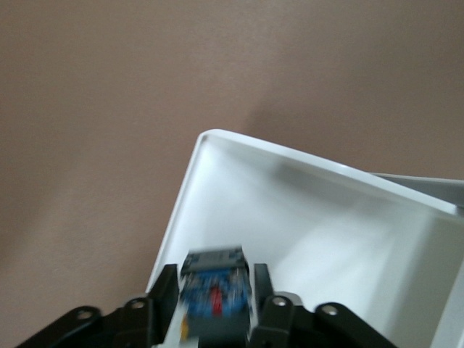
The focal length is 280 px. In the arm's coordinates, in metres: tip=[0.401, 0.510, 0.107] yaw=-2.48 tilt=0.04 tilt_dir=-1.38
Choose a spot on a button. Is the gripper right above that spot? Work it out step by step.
Button: at (214, 289)
Spot straight below the gripper: (215, 277)
Offset right in the picture: about 0.001 m
Offset up in the picture: about 0.007 m, after correcting for the viewing angle (in raw pixels, the point is below the landing spot)
Picture right, in the arm's axes = (cos(yaw), sin(yaw)) = (cos(-2.48), sin(-2.48)) = (-0.789, -0.614)
Picture up, in the arm's axes = (-sin(yaw), cos(yaw)) = (0.614, -0.789)
Move = offset right * picture right + offset up * picture up = 0.001 * (-0.789, -0.614) + 0.007 * (0.614, -0.789) = (0.004, -0.006) m
Target = tip + move = (0.401, 0.510) + (0.004, -0.006) = (0.405, 0.504) m
Distance to move = sqrt(0.004^2 + (-0.006)^2) = 0.007 m
Lined up (within 0.02 m)? 0.007 < 0.02, so yes
